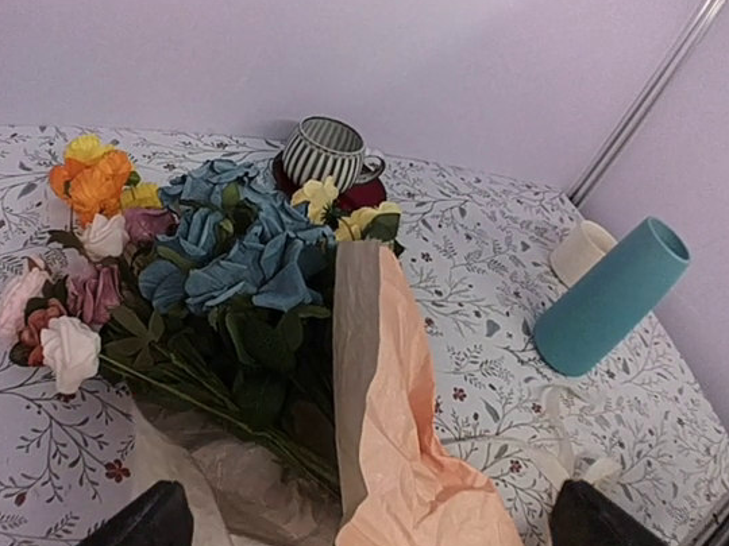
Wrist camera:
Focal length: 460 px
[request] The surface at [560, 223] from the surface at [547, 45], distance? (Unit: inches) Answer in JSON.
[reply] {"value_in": 13.5}
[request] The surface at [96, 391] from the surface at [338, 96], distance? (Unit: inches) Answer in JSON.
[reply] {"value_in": 19.6}
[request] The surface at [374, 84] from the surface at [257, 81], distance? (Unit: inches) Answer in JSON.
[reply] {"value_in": 6.7}
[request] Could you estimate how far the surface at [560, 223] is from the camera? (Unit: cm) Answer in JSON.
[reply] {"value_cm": 83.3}
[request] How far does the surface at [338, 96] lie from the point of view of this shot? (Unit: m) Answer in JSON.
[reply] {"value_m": 0.627}
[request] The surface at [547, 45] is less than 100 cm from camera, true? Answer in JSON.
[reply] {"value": true}
